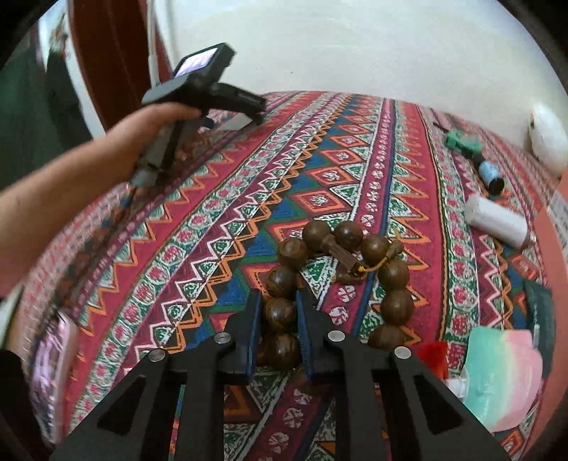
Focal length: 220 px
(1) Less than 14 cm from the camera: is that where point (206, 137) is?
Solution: no
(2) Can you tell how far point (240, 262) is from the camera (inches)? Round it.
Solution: Roughly 6 in from the viewpoint.
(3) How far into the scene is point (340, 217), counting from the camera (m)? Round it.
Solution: 0.17 m, roughly.
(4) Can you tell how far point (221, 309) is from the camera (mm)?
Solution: Point (221, 309) sits about 134 mm away.
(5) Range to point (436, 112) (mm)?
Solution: About 339 mm from the camera.
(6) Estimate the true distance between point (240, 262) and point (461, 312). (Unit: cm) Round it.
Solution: Roughly 16 cm in a straight line.
